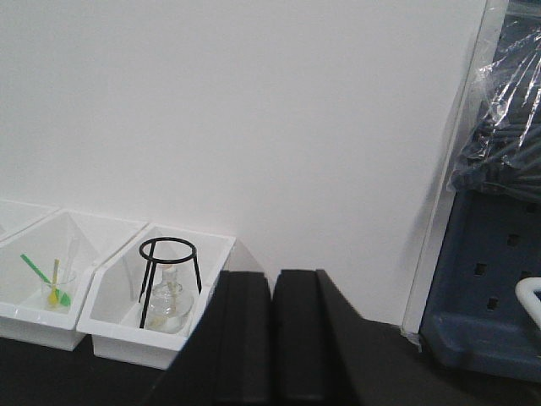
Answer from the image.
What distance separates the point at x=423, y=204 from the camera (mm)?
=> 683mm.
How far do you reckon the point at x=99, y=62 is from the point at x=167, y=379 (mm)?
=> 696mm or so.
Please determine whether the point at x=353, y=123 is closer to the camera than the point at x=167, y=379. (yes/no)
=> no
